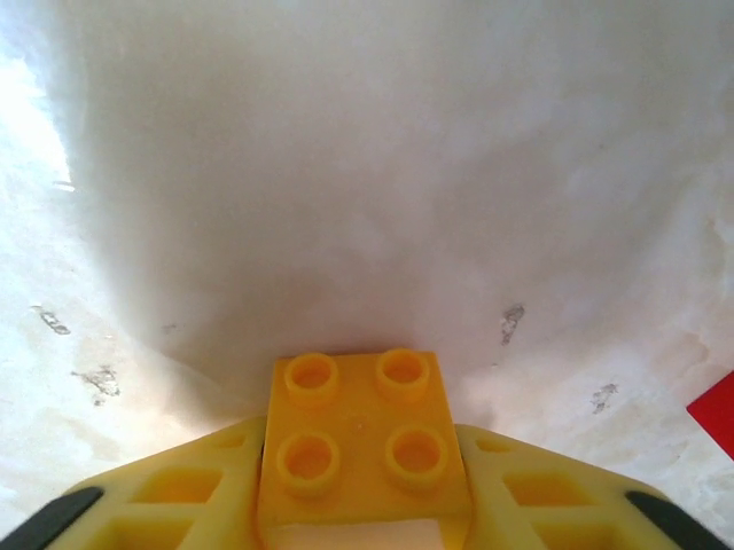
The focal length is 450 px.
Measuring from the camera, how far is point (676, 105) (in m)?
0.072

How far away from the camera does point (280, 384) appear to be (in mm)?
82

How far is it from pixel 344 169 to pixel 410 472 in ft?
0.150

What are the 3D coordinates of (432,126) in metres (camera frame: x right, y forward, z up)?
(0.011, 0.065, 0.022)

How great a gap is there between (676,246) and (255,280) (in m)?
0.086

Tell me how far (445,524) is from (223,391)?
0.157 feet

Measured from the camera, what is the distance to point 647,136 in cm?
7.5

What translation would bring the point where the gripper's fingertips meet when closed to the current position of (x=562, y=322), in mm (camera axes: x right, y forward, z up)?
(45, 7, 24)

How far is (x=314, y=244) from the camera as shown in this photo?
73 millimetres

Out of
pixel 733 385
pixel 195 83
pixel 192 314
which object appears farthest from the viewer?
pixel 733 385

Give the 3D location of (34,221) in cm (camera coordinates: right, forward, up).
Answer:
(-4.4, 6.0, 0.8)

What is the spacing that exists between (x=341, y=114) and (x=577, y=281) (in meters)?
0.062

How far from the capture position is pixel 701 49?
0.220 feet

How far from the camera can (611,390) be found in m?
0.125

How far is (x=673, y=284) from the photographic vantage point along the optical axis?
0.334ft

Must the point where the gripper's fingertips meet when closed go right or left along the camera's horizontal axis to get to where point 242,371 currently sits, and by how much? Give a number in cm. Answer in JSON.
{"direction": "left", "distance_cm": 2.3}

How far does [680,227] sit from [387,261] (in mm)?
62

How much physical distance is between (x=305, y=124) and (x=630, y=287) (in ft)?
0.263

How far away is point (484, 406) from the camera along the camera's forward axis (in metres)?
0.115

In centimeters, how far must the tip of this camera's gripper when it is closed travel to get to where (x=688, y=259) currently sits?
8.1

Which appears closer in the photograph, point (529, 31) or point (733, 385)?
point (529, 31)

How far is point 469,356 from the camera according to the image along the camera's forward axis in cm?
10.1

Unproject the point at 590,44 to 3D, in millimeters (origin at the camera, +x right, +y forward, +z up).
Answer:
(32, 63, 33)

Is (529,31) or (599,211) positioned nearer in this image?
(529,31)

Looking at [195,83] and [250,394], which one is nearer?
[195,83]

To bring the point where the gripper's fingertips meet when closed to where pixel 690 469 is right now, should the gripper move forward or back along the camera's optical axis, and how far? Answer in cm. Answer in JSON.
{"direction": "forward", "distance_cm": 8.7}

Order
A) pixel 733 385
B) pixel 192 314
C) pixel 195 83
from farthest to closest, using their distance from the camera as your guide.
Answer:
1. pixel 733 385
2. pixel 192 314
3. pixel 195 83
